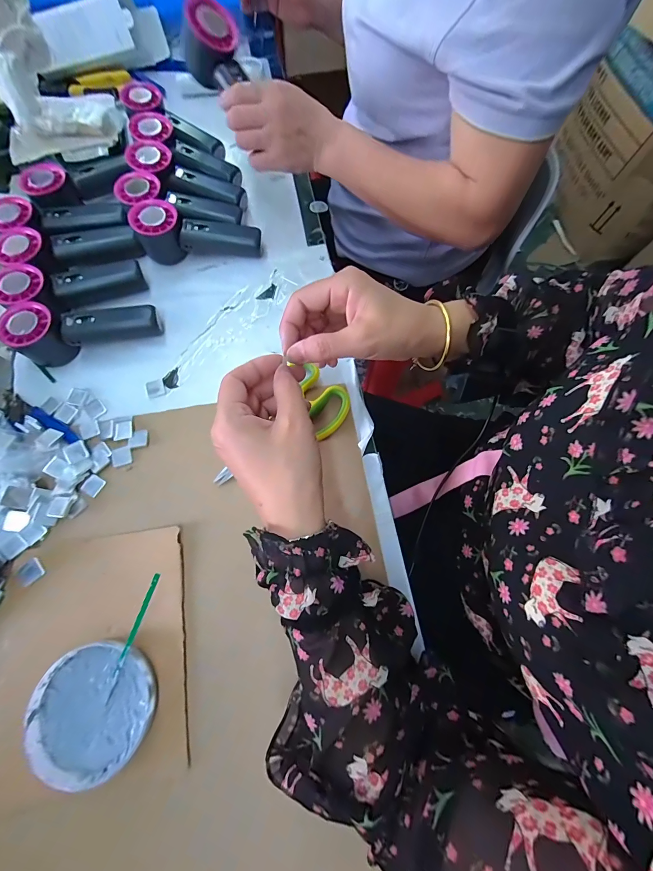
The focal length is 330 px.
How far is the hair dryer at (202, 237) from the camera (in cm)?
44.1
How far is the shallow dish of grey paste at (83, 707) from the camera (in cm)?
29.1
